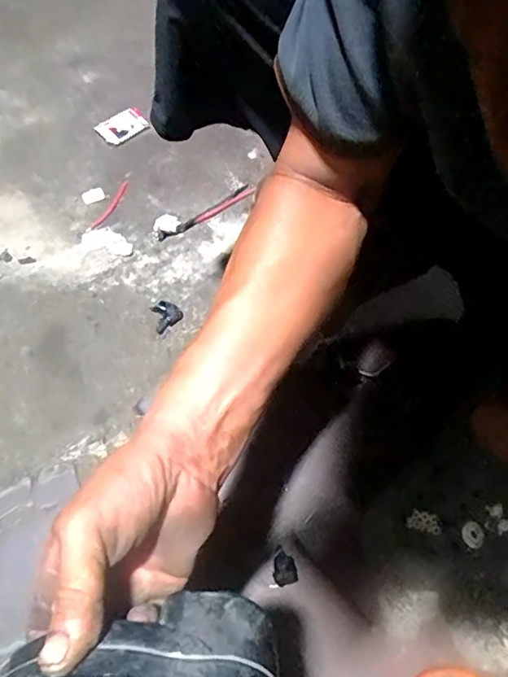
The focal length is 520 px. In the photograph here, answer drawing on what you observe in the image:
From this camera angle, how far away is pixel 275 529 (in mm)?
511

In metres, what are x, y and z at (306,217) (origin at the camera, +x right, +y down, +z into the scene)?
(0.033, -0.077, 0.329)

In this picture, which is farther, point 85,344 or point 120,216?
point 120,216

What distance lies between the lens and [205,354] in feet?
1.006

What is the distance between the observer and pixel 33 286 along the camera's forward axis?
2.241 feet

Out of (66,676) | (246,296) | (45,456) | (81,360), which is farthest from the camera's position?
(81,360)

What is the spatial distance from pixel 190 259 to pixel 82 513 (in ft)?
1.531

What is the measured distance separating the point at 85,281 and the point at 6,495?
286 mm

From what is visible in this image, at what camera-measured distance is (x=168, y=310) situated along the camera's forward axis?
628 mm

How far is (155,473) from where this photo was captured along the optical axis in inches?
10.42

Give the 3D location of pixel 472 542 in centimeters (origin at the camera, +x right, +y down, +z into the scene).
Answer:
(19.3, 18.0, 45.8)

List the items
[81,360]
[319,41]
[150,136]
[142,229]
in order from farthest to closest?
[150,136] → [142,229] → [81,360] → [319,41]

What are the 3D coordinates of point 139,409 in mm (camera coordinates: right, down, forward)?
(-129, 80, 584)

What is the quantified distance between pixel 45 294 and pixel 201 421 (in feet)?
1.523

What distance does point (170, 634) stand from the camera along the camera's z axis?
0.250 metres

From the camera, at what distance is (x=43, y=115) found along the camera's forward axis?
0.799 meters

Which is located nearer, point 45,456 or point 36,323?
point 45,456

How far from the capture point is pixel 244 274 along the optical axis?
0.326 metres

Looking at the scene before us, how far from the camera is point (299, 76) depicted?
28.4 centimetres

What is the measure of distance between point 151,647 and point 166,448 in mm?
92

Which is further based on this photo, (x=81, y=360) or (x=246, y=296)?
(x=81, y=360)

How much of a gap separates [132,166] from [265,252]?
0.534 m

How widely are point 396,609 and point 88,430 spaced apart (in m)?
0.358
